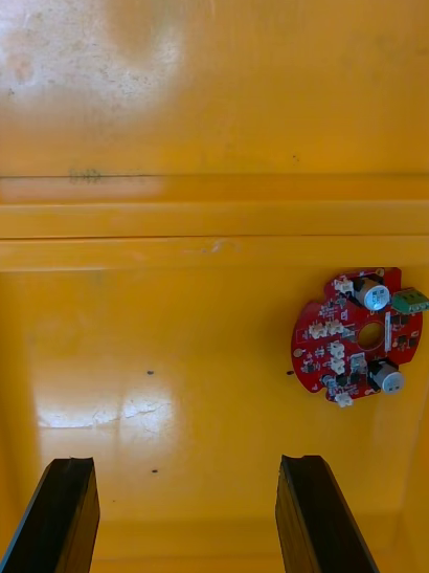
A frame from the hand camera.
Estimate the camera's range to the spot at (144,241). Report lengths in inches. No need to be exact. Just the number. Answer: 7
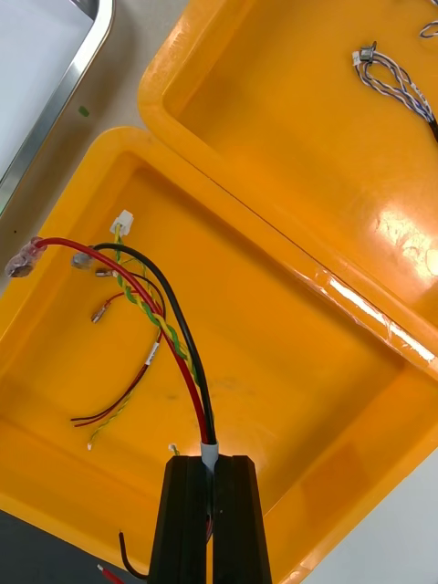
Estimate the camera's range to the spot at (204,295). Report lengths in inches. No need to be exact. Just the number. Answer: 12
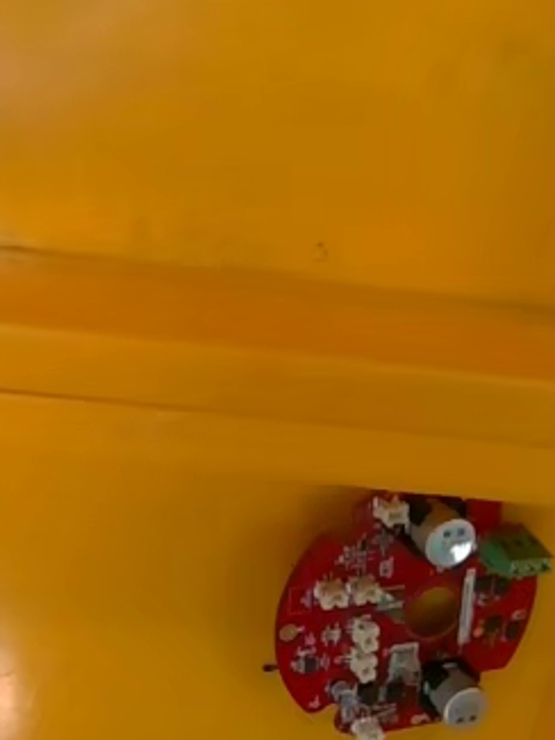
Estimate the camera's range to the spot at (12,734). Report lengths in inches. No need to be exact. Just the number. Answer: 11
